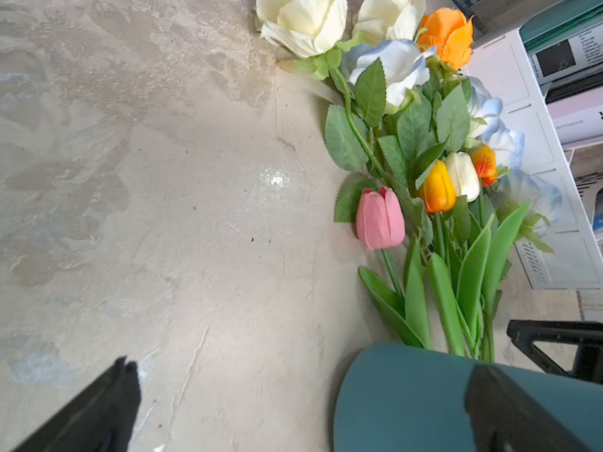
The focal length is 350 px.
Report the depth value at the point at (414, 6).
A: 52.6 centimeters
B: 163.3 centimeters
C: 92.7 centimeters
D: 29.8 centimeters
D: 29.8 centimeters
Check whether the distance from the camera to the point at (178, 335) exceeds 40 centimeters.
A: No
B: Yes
A: No
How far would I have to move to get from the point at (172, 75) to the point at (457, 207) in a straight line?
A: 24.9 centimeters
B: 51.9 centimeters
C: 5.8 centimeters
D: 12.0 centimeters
A: 24.9 centimeters
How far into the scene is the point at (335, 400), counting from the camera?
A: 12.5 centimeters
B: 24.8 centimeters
B: 24.8 centimeters
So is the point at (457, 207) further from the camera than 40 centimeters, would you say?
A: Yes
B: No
B: No
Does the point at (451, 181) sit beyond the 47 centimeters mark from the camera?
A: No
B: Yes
A: No
